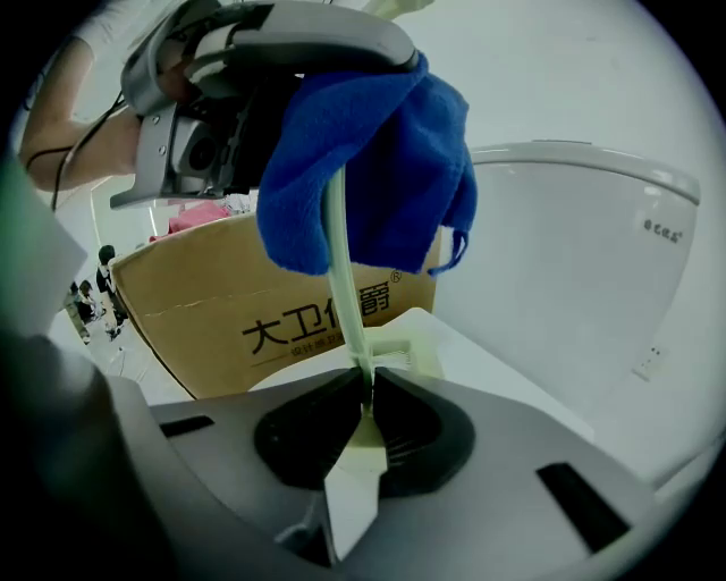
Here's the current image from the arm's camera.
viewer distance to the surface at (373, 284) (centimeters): 40.7
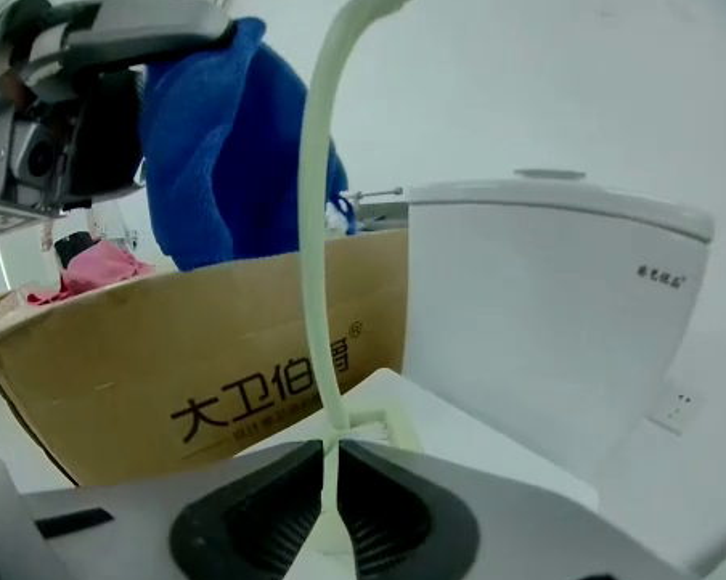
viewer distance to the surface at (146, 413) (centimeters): 23.6
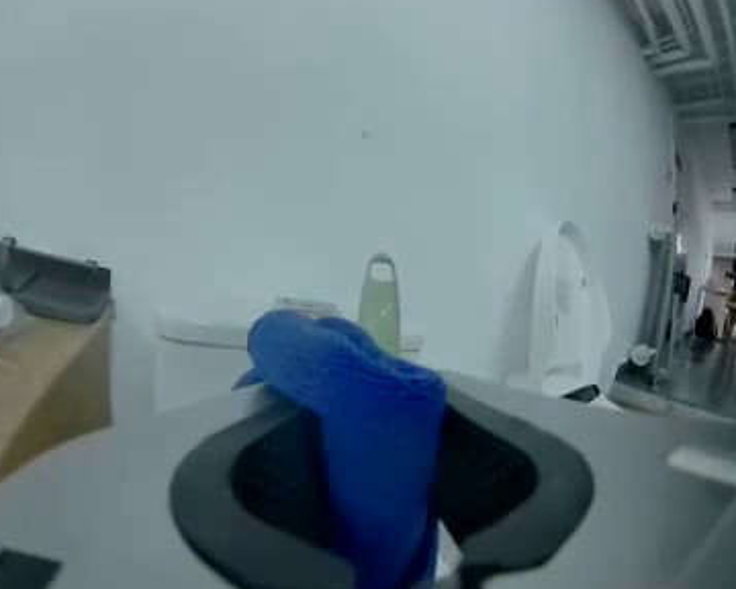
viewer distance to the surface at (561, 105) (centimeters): 86.6
